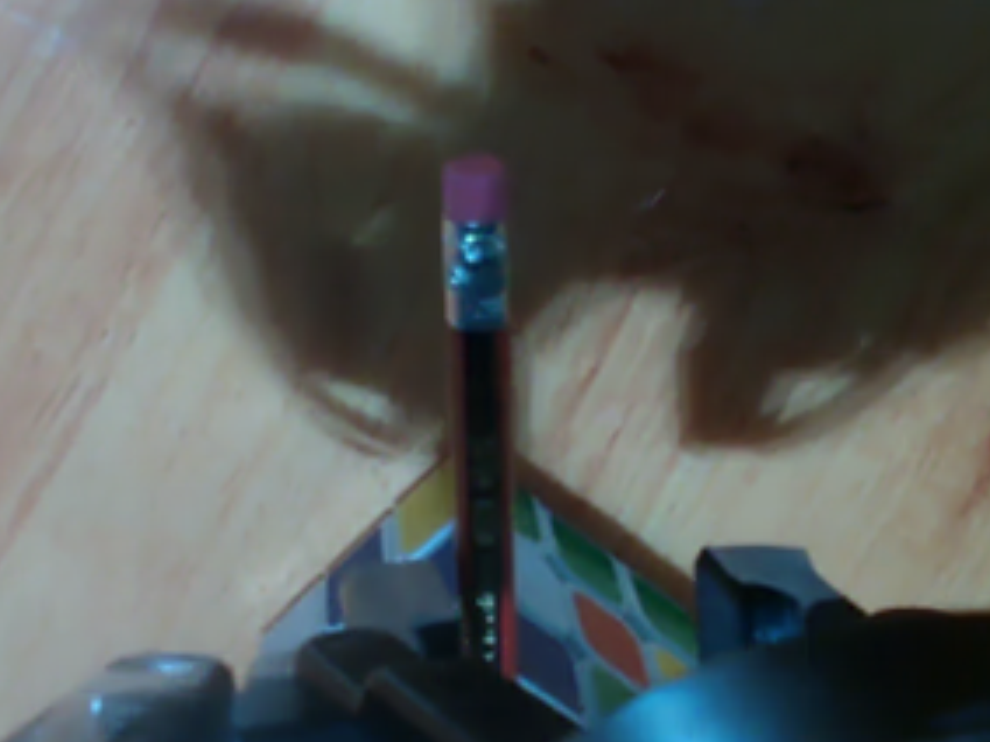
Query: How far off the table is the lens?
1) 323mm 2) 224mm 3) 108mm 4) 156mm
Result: 2
